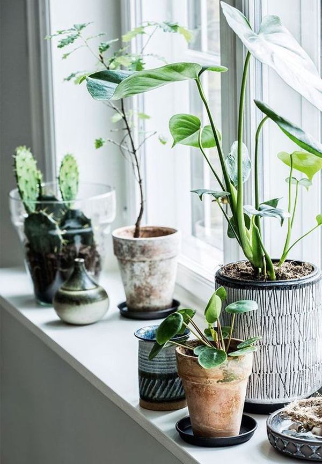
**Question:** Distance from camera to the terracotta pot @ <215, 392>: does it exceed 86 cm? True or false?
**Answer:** true

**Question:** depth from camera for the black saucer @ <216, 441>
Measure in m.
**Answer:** Maybe 1.468 m.

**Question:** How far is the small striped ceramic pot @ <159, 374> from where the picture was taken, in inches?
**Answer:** Somewhere near 62.3 in.

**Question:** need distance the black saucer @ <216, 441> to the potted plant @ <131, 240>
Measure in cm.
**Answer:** Straight line: 56.7 cm.

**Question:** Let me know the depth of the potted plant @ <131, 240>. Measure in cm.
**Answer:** 194.7 cm or so.

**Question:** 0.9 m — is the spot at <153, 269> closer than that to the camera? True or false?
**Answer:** false

